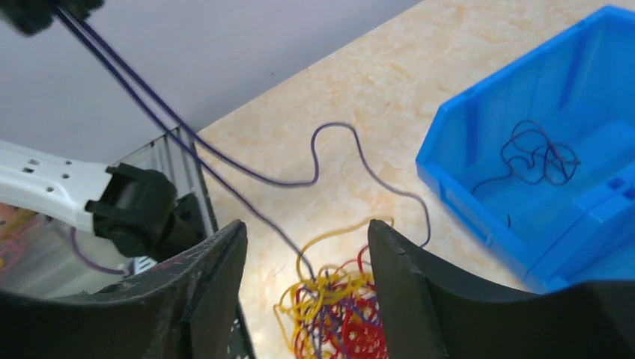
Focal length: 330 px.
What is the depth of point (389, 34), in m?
0.615
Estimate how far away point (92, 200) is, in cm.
32.7
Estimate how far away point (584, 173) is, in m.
0.340
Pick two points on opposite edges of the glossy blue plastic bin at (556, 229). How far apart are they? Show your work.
True size ≈ 21.7 cm
Opposite edges: (525, 54), (525, 282)
Size in the image = 282 − 54 = 228 px
